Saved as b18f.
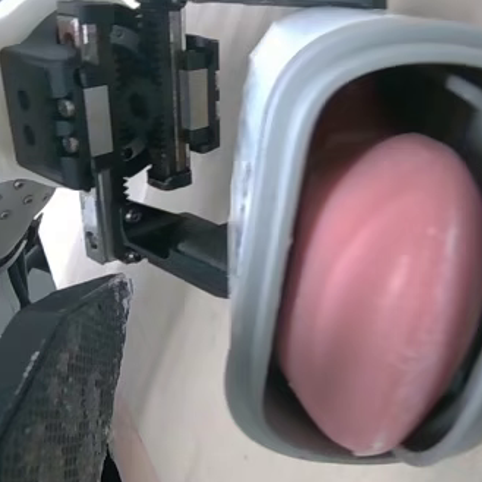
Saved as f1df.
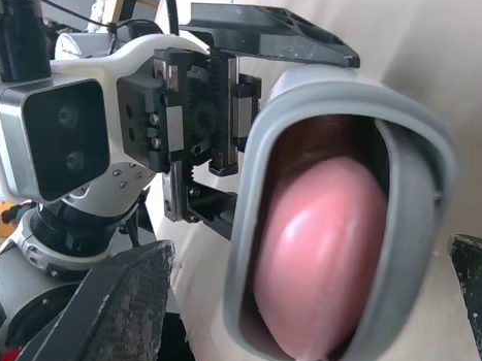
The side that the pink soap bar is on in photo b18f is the right.
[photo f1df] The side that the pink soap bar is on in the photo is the right.
